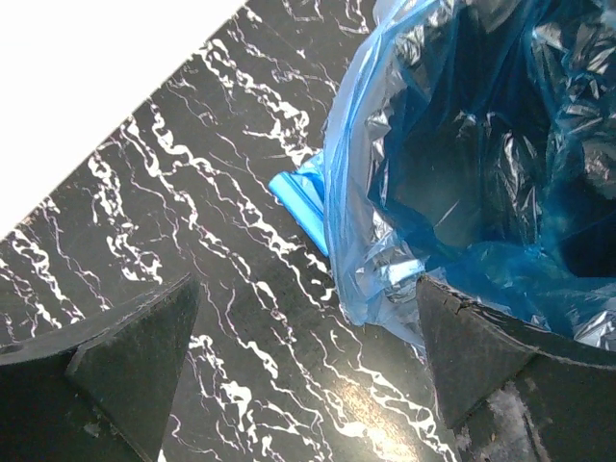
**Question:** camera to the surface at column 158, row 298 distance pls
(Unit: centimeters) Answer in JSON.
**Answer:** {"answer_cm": 11}

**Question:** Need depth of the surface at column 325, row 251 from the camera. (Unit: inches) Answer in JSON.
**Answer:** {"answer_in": 17}

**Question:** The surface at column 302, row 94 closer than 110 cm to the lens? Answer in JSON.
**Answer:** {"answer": true}

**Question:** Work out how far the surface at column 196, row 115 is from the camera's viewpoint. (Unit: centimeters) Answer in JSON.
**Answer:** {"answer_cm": 53}

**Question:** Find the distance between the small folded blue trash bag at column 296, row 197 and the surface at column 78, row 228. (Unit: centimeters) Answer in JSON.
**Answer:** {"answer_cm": 33}

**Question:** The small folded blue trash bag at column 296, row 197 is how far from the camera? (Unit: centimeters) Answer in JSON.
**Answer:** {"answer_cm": 46}

